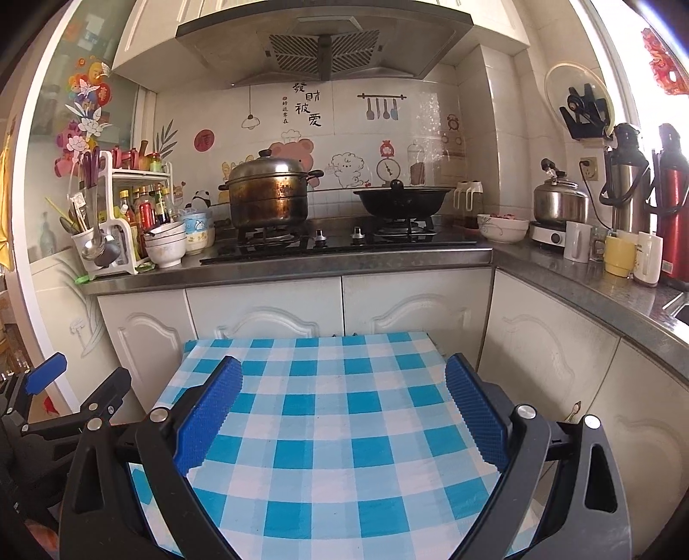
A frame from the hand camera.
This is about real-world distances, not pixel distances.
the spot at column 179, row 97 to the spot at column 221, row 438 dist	137 cm.
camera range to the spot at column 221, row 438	34 cm.
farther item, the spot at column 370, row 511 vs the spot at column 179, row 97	The spot at column 179, row 97.
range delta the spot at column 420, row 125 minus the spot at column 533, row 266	52 cm.
